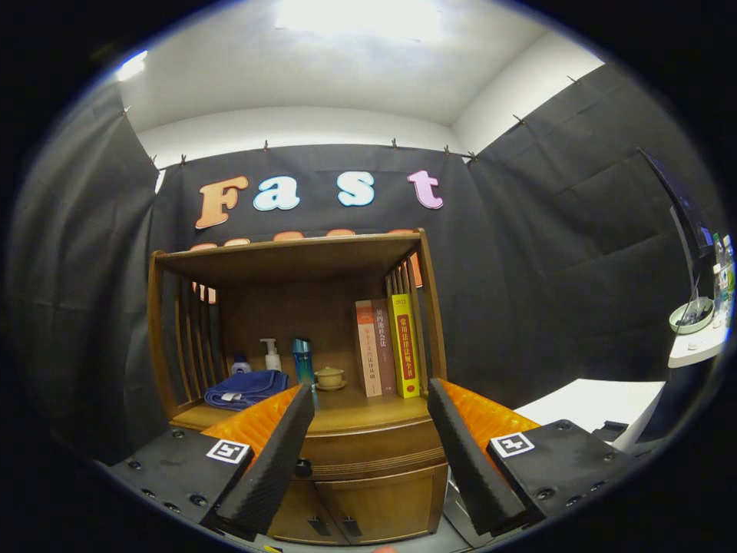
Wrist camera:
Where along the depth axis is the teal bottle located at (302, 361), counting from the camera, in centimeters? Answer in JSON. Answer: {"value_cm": 72.7}
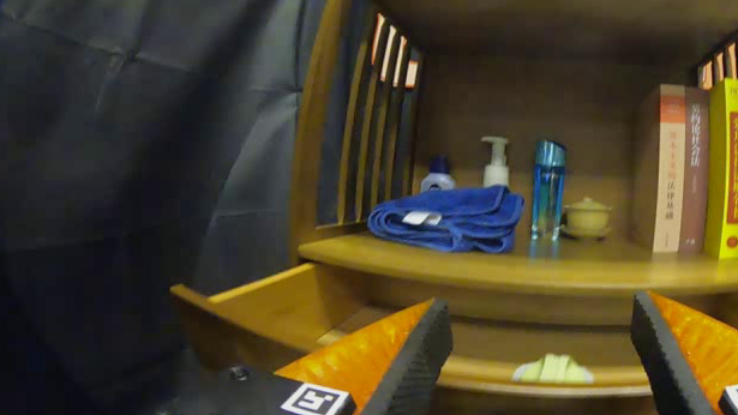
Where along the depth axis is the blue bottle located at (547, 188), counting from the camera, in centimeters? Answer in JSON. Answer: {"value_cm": 66.2}
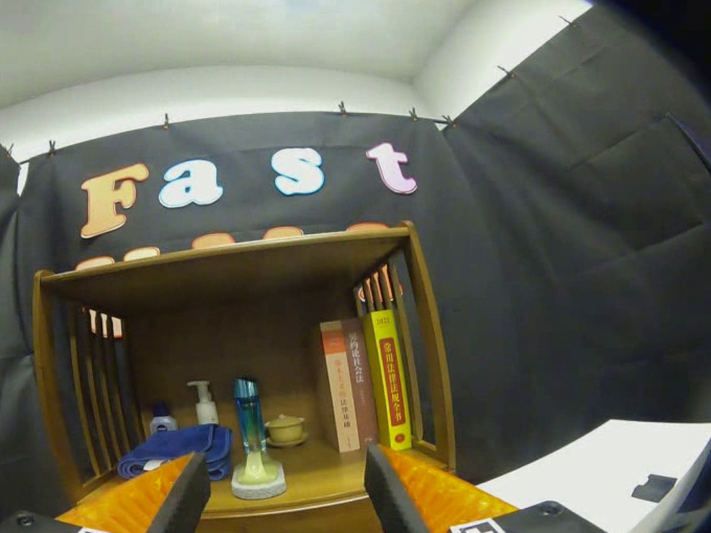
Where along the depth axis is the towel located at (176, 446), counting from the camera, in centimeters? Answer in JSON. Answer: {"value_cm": 46.5}
